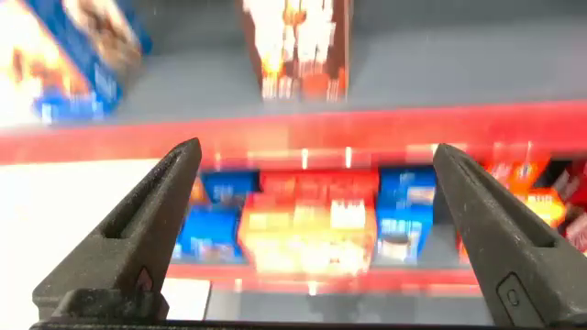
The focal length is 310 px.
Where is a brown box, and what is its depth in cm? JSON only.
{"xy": [296, 28], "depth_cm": 25.0}
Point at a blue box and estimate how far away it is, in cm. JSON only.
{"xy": [206, 244], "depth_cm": 63.7}
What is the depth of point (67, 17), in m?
0.285
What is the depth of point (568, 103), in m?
0.254
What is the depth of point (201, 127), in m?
0.308
